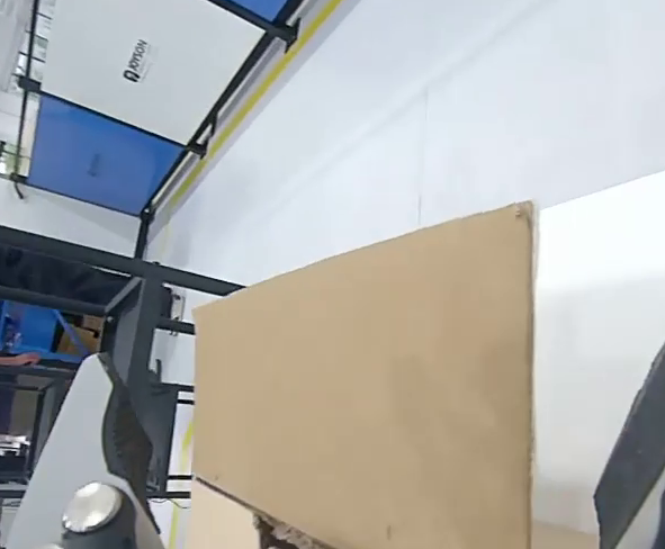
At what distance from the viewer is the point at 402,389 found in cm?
18.6

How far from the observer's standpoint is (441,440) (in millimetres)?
165

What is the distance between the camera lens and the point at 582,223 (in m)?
0.336

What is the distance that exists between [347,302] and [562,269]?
0.184 m

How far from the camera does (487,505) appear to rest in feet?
0.473

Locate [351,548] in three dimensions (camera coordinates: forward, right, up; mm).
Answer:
(202, 6, -104)

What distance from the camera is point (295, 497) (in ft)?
0.806

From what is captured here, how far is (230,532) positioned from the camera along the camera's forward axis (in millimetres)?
308

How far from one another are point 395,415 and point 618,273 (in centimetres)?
19.2

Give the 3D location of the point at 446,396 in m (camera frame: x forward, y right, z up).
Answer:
(0.165, 0.034, -0.039)

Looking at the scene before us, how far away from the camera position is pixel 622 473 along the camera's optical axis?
0.263 ft

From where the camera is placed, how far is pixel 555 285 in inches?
13.44

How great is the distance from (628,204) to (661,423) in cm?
26.9

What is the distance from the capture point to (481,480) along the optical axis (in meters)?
0.147

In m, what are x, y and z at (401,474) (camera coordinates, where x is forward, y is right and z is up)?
(0.180, 0.022, -0.068)
